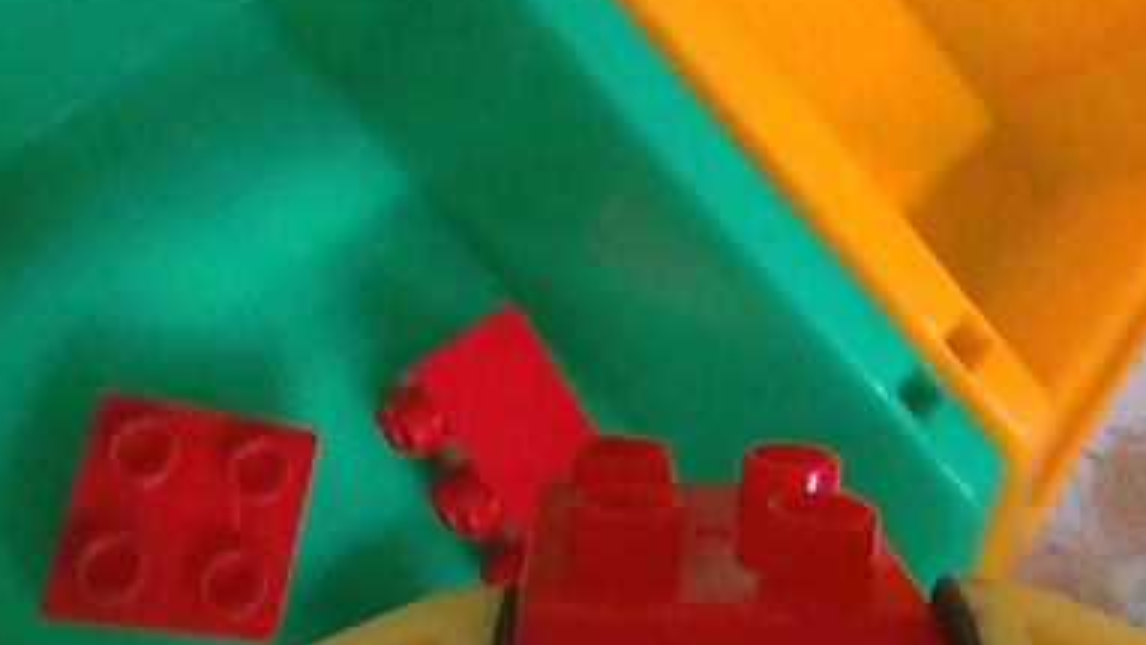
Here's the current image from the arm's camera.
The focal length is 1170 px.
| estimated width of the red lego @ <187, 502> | 0.030 m. |
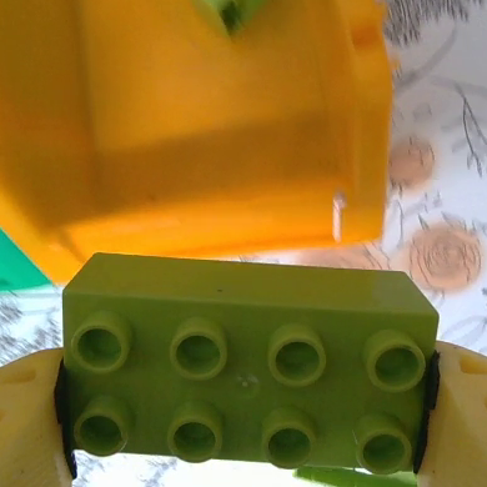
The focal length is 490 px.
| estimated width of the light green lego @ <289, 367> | 0.035 m. |
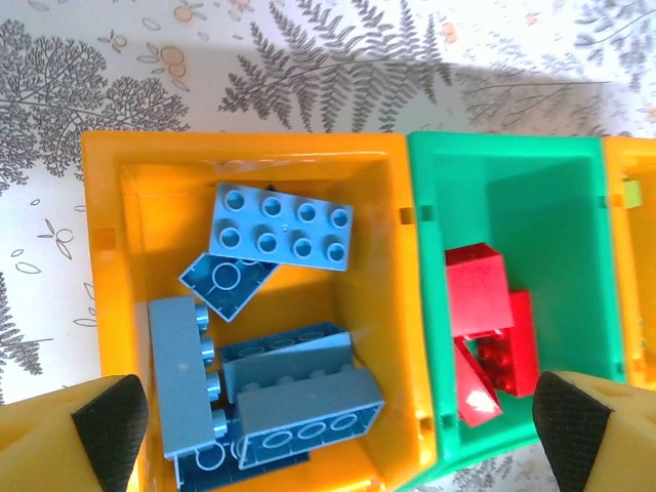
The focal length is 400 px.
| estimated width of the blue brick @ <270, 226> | 0.031 m. |
